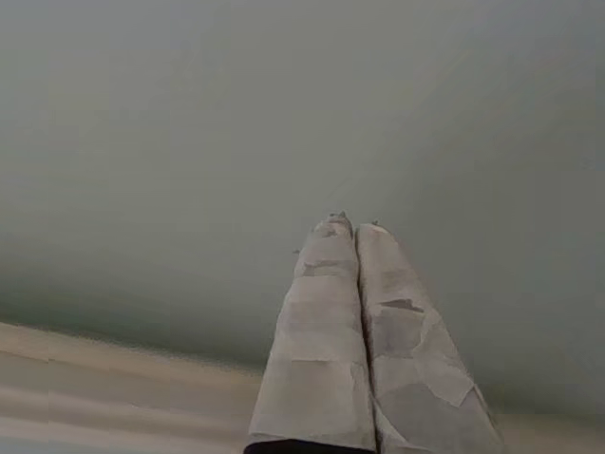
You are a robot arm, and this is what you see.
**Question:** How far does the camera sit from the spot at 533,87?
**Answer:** 39.7 centimeters

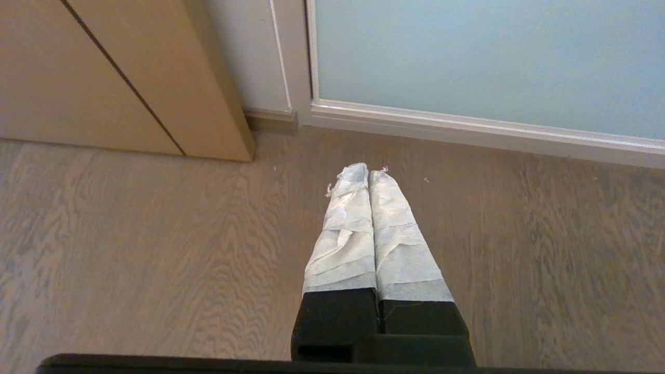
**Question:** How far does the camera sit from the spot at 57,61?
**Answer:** 52.5 centimeters

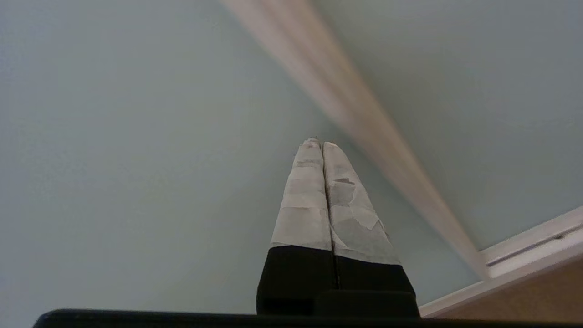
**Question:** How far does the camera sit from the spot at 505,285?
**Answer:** 56.2 centimeters

